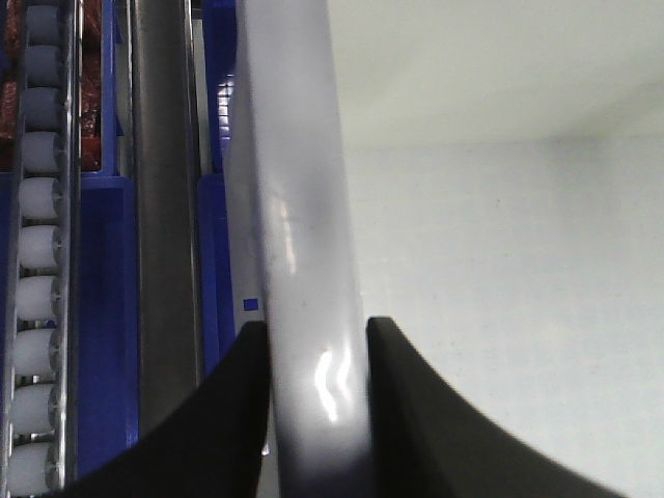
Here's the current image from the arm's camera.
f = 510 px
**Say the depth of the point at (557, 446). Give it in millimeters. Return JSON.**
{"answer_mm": 305}

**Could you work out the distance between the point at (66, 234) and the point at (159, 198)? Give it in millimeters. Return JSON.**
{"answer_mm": 63}

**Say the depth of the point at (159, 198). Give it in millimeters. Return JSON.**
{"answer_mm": 362}

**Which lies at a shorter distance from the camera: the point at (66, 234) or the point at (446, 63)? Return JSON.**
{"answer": "point at (446, 63)"}

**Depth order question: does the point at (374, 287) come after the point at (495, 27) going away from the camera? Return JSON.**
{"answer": true}

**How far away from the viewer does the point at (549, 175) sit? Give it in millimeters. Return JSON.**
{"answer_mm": 340}

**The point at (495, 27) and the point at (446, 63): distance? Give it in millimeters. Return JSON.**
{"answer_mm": 33}

